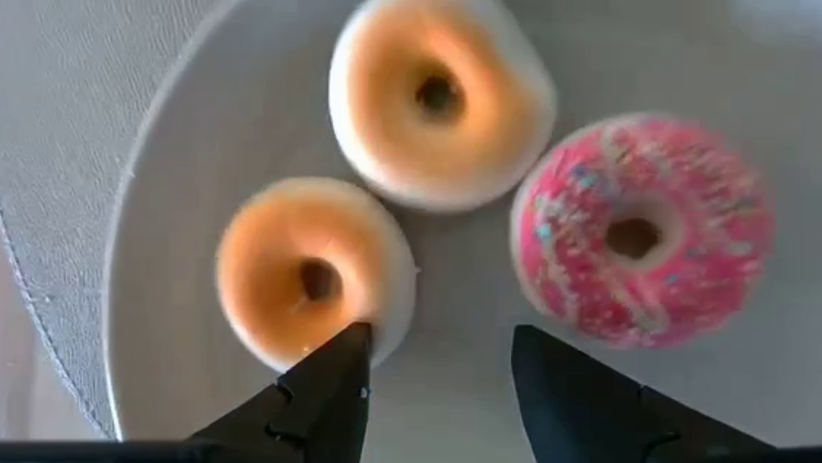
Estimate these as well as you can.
Identify whether the beige round plate at (155, 232) is left or right of the gripper in the image. Answer: left
What's the forward offset of the beige round plate at (155, 232) from the fingertips along the tool axis? (in centimetres) Answer: 4.4 centimeters
how far is the beige round plate at (155, 232) off the gripper line vertically in the hand cam
(in centimetres) Answer: 1.6 centimeters up
